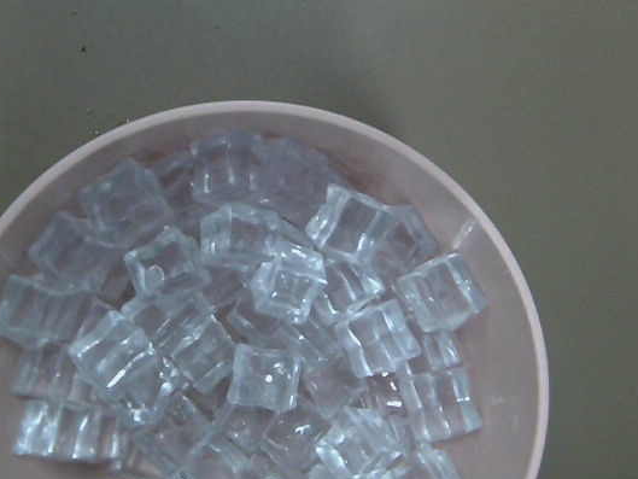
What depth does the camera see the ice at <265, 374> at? Maybe 22.8 centimetres.
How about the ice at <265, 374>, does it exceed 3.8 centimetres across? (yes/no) No
